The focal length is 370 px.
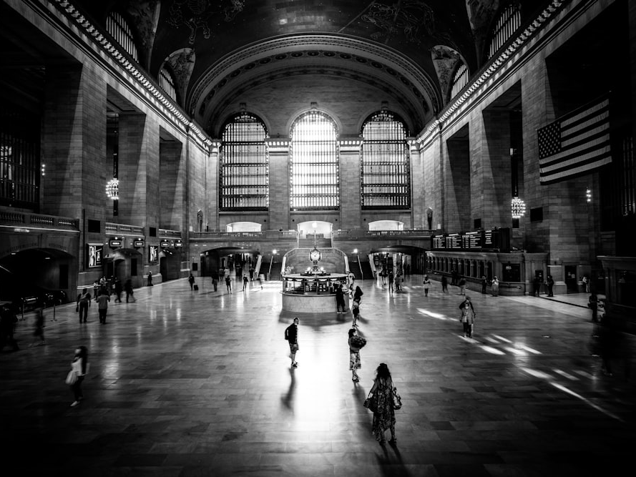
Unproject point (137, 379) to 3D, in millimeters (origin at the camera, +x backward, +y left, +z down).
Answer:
(-7277, 3613, 2811)

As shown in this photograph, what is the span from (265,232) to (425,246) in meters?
14.9

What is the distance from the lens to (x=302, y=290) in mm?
15380

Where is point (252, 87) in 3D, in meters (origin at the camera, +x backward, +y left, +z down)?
(-41.30, 7.41, -16.97)

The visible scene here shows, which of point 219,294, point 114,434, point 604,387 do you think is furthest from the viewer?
point 219,294

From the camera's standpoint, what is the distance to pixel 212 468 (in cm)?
437

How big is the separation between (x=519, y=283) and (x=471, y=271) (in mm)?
4673

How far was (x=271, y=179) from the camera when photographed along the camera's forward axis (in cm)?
4154

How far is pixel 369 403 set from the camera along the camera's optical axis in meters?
5.07

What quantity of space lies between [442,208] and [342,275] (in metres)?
21.4

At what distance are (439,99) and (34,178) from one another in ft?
107

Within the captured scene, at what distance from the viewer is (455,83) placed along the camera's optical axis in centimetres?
3178

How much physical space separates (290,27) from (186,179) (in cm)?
1642

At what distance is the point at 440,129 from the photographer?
34.3m

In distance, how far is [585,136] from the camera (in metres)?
14.7

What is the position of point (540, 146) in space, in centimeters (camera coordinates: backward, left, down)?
(-1767, -1049, -436)

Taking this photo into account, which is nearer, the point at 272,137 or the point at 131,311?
the point at 131,311

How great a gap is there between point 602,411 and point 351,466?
14.1 feet

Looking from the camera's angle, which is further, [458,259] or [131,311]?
[458,259]

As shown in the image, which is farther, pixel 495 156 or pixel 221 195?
pixel 221 195

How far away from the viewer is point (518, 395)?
6.49 metres

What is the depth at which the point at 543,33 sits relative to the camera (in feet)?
61.6

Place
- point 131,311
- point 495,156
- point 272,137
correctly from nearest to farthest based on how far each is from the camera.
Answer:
point 131,311 < point 495,156 < point 272,137
